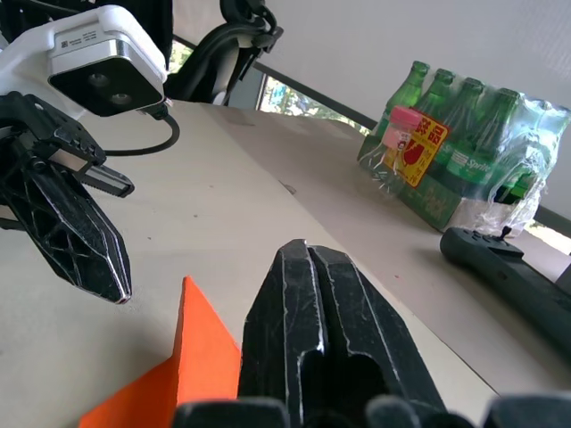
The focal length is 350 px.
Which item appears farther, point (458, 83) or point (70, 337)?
point (458, 83)

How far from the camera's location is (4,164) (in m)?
0.149

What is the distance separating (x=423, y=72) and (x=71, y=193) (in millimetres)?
437

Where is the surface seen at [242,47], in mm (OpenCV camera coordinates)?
(-101, -377, 797)

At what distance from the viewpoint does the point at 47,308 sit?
7.74 inches

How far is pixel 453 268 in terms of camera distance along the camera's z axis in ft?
1.223

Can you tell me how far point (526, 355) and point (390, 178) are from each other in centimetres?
28.0

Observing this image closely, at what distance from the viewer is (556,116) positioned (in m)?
0.407

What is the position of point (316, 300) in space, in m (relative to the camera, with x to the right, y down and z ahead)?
(0.006, 0.017, 0.066)

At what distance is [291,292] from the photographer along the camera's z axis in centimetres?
6.8

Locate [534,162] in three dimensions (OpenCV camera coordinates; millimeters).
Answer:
(302, -60, 418)

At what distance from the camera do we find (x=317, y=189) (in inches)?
17.39

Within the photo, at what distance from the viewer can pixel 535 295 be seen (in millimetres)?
306

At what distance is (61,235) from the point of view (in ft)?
0.478

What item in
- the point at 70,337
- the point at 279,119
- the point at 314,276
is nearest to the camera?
the point at 314,276

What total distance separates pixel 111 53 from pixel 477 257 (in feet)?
1.177

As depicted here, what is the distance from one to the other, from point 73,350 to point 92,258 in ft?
0.231

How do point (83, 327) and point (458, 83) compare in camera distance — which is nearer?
point (83, 327)

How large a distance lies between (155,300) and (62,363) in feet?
0.190

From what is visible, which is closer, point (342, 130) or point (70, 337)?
point (70, 337)

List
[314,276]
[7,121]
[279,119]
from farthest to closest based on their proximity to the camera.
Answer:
[279,119] > [7,121] > [314,276]

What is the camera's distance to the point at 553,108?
40.0 centimetres
